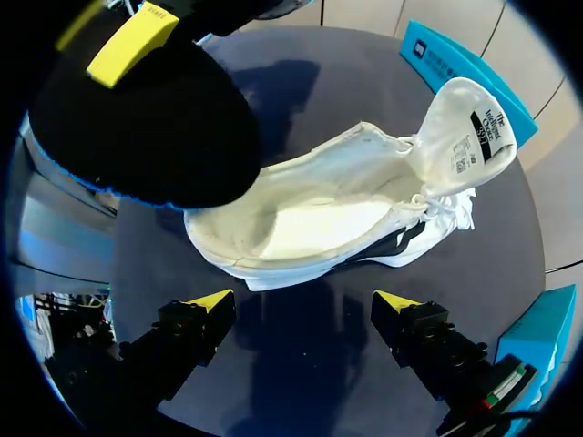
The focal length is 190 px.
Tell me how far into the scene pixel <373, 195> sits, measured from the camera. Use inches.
approx. 7.1 in

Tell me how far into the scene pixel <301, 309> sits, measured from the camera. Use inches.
approx. 7.0 in

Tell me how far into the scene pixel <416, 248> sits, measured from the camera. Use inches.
approx. 6.2 in

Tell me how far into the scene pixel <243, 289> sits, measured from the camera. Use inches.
approx. 7.2 in

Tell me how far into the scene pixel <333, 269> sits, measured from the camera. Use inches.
approx. 7.5 in

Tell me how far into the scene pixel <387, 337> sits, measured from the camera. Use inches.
approx. 3.4 in

